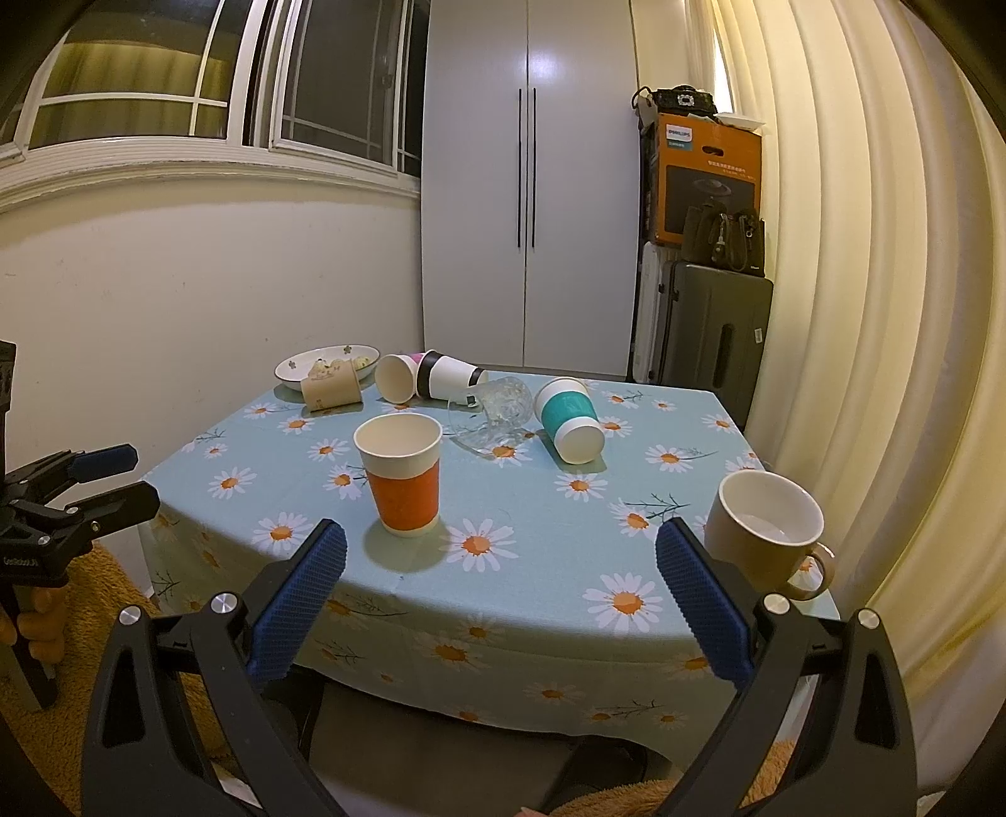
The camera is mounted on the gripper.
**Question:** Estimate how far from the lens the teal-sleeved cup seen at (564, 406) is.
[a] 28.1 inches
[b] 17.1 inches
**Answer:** b

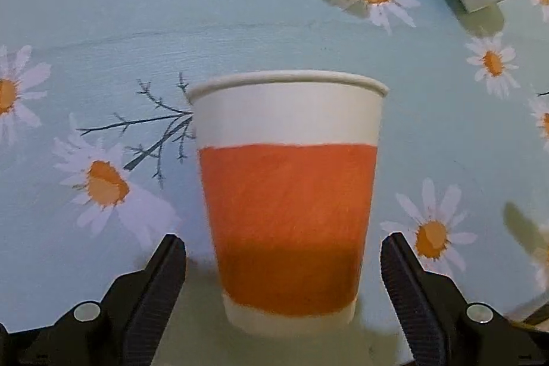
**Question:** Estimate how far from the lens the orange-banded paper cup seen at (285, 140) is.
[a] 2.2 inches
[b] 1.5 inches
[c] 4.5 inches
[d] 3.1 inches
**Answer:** c

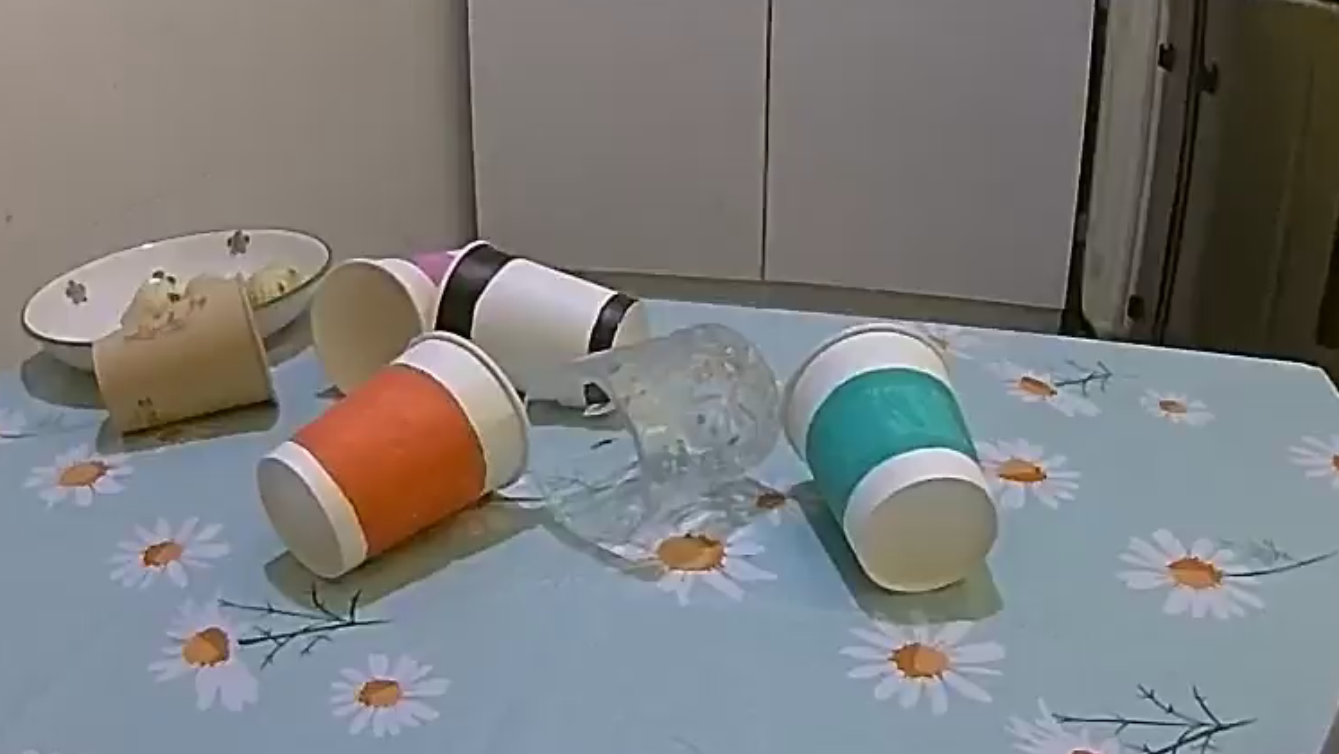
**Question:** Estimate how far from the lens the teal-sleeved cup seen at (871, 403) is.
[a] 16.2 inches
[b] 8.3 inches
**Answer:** a

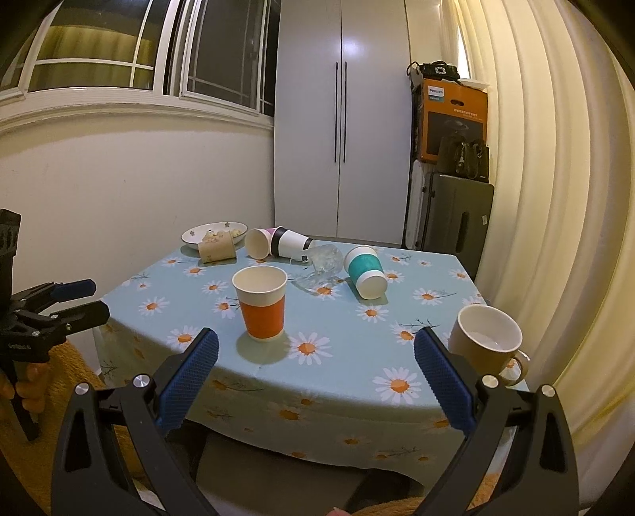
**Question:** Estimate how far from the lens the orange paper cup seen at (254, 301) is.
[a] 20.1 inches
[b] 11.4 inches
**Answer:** b

